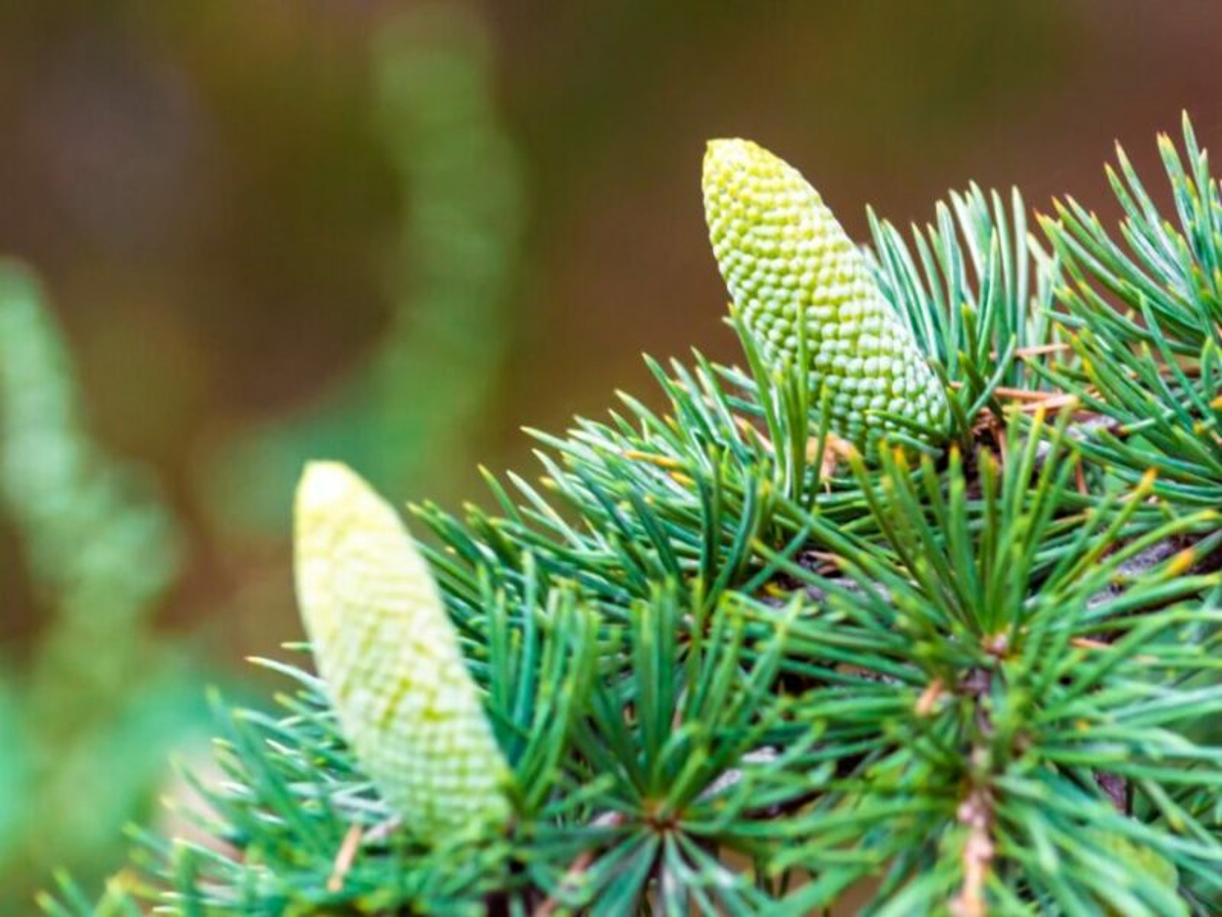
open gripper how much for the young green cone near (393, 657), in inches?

About 0.5 inches.

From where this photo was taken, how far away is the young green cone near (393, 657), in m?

About 0.193 meters.

